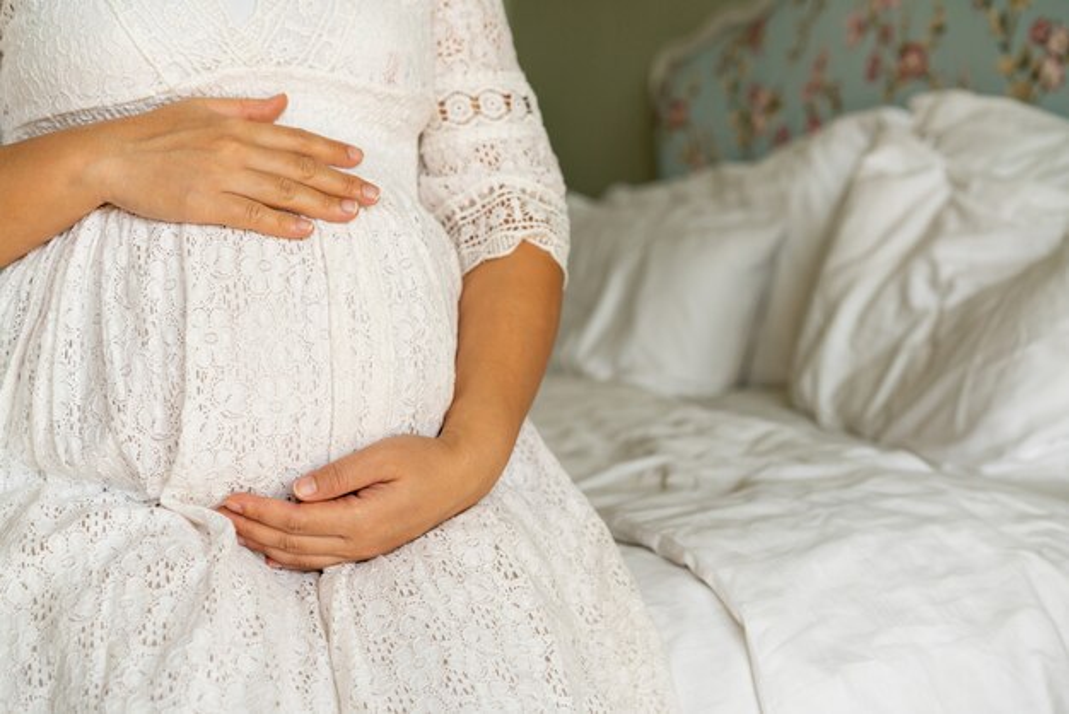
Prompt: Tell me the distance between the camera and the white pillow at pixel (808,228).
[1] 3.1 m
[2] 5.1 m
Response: [1]

